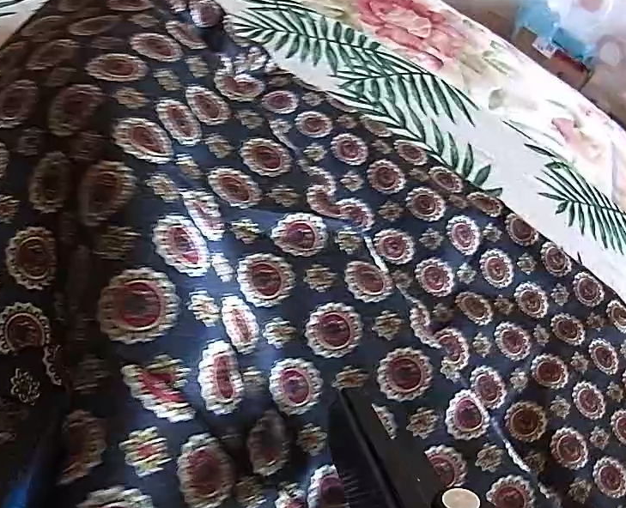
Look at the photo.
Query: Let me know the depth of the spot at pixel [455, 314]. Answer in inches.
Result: 6.6 inches
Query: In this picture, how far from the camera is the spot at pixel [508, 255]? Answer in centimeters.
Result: 19.3 centimeters
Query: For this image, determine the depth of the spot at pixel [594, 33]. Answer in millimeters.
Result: 1574 millimeters
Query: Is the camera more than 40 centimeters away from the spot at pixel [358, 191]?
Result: No
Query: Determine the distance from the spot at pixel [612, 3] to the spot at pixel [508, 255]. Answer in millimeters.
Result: 1838 millimeters
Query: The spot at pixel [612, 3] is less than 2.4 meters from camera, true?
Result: Yes
